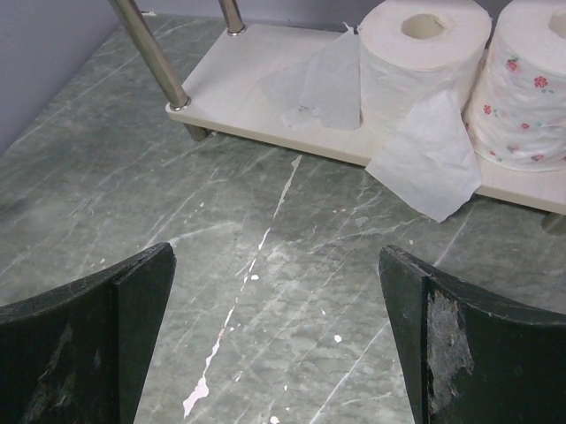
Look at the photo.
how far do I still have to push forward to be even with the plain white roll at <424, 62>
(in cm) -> around 19.3 cm
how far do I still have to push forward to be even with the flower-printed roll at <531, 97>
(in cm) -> around 15.2 cm
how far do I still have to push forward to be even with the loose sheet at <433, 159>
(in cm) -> around 16.1 cm
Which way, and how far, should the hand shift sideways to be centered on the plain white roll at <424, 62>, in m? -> 0.114 m to the right
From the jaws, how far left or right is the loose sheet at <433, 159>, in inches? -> 5.4 in to the right
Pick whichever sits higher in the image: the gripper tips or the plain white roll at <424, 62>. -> the plain white roll at <424, 62>
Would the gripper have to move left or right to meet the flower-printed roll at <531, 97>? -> right
